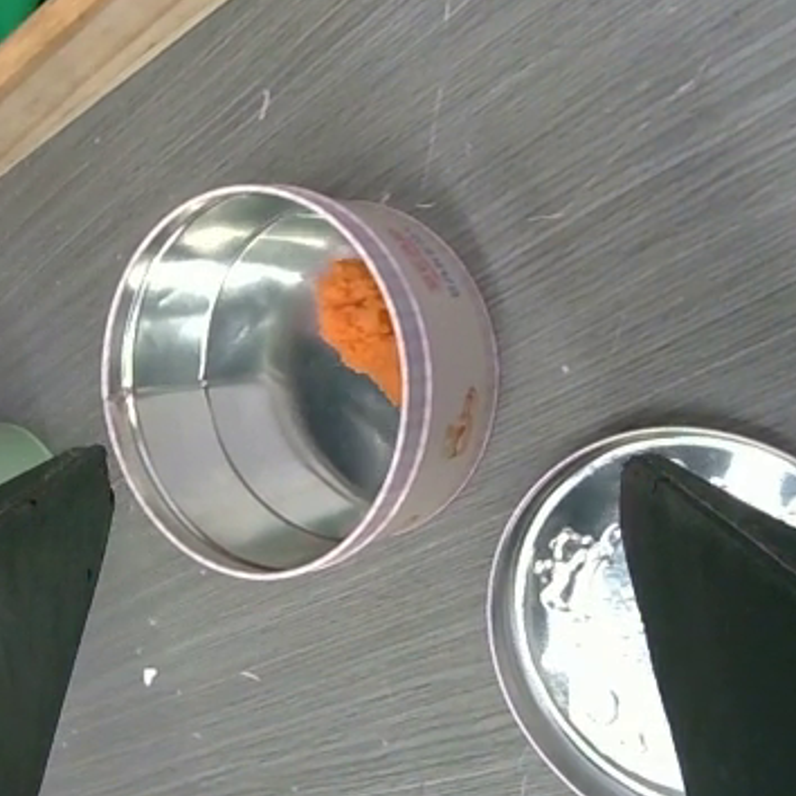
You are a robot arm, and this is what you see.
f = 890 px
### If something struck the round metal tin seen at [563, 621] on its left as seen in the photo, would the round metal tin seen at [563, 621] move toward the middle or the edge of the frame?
the edge

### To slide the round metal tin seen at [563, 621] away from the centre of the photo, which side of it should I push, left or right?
left

